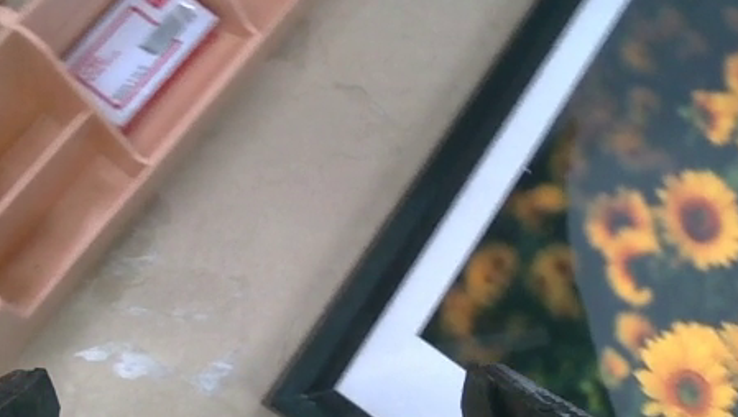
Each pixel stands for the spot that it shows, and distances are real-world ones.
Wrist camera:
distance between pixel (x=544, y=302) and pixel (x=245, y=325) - 0.153m
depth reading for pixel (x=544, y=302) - 0.368m
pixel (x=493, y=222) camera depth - 0.372m
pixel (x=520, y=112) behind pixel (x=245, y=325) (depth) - 0.065m
